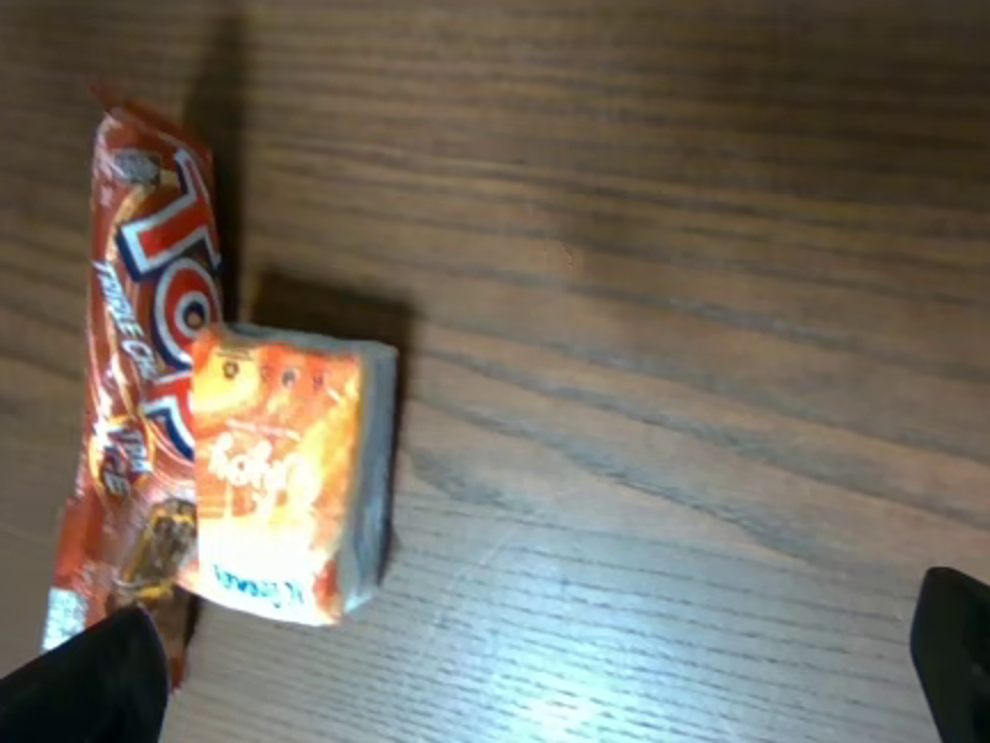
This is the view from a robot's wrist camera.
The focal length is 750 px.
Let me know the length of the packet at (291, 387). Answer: I'd say 0.07 metres.
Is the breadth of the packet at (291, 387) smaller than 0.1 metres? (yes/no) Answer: Yes.
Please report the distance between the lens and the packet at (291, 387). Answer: The packet at (291, 387) sits about 0.19 metres away.
